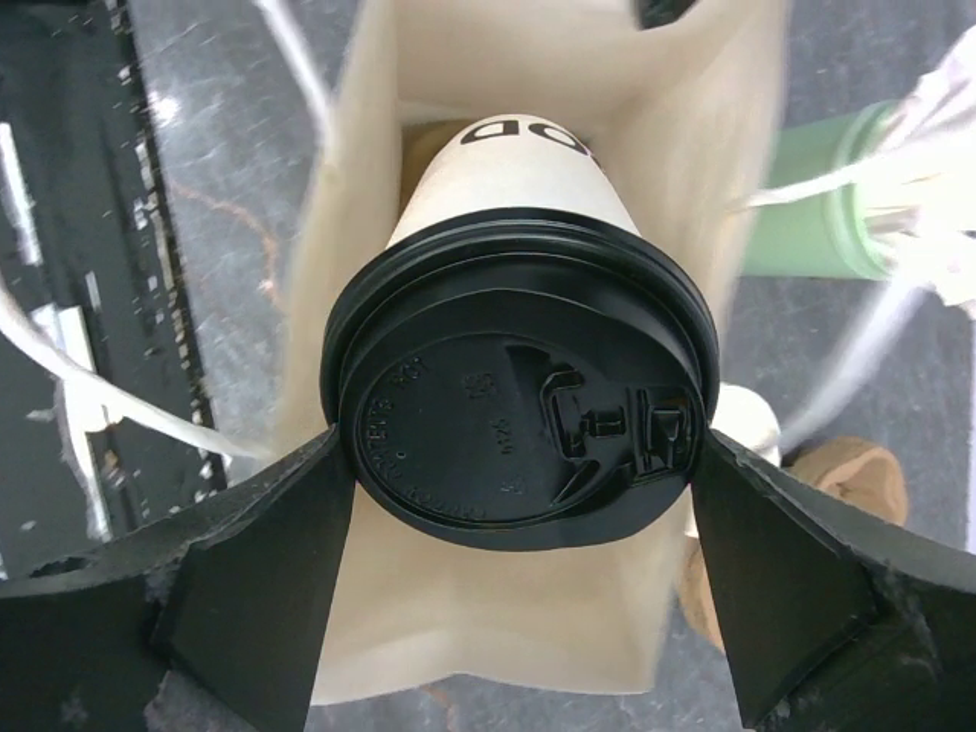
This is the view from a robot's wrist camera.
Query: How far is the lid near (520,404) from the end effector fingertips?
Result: ~1.9 centimetres
